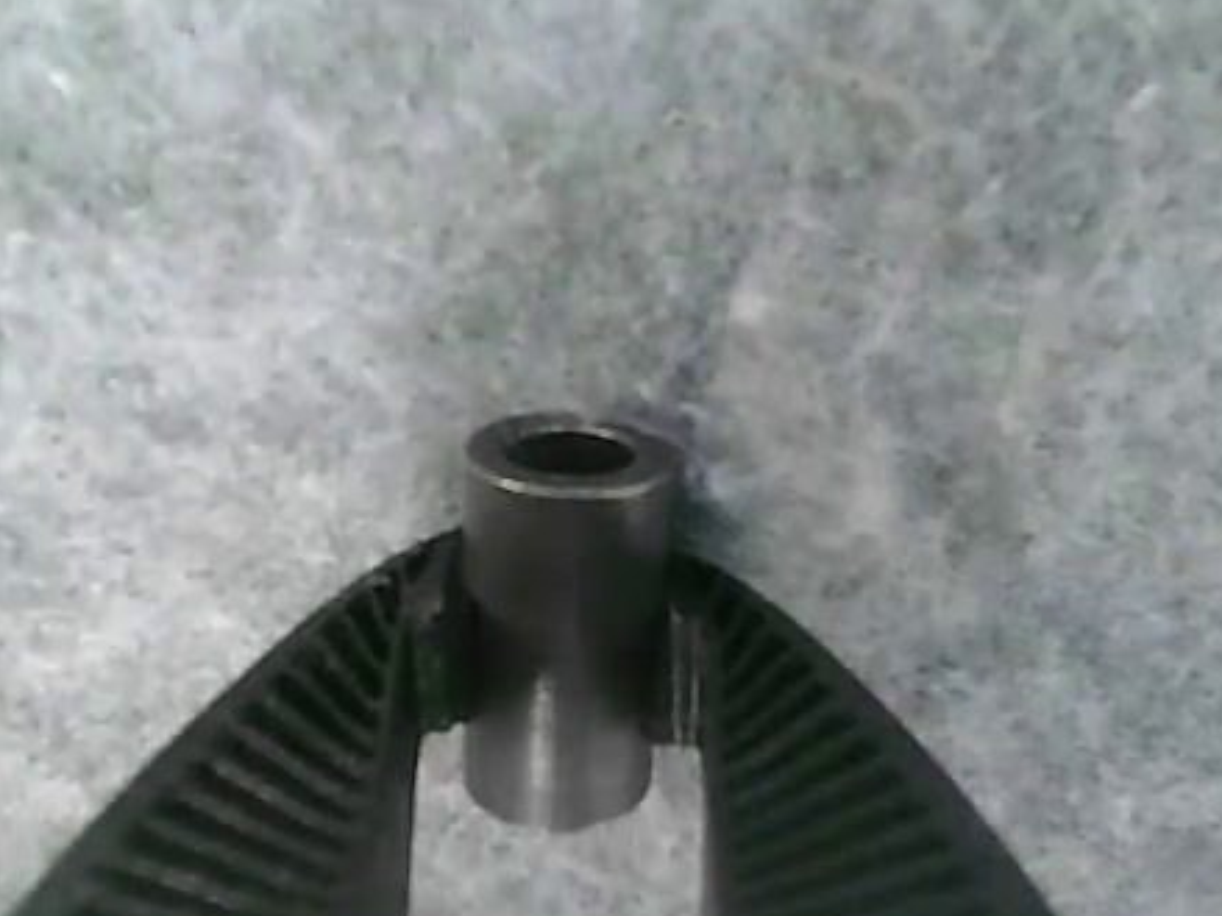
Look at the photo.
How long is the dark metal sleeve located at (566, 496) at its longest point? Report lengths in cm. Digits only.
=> 3.7
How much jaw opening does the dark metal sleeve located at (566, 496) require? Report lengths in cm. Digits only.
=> 1.7
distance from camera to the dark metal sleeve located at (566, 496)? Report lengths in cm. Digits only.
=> 10.5
